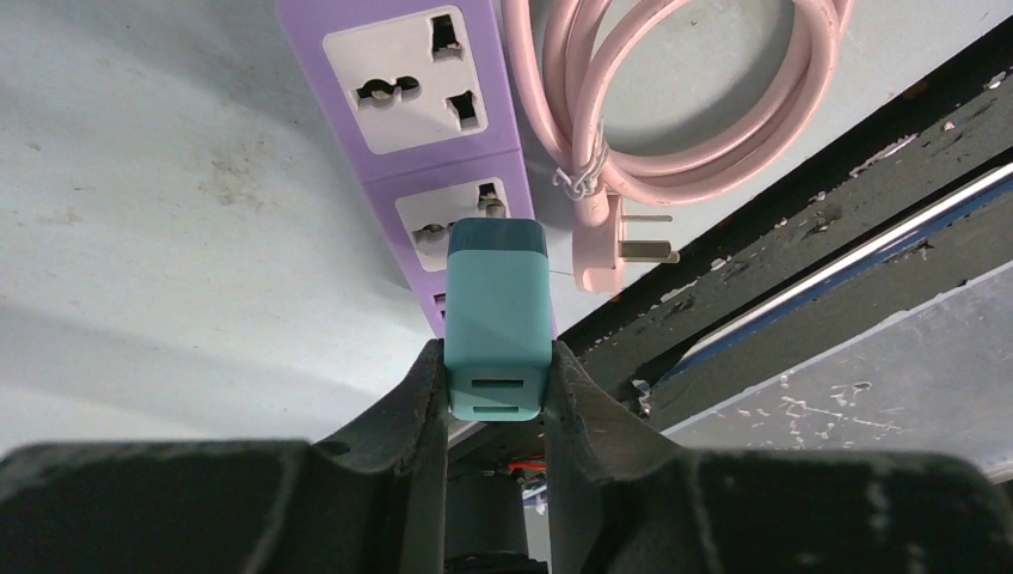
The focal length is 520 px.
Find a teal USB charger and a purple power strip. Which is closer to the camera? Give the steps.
Teal USB charger: pixel (497, 346), depth ≈ 12.1 cm
Purple power strip: pixel (406, 168), depth ≈ 14.7 cm
Compare the depths: 12.1 < 14.7
Closer: teal USB charger
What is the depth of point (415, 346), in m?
0.264
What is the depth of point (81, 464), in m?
0.034
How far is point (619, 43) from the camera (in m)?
0.139
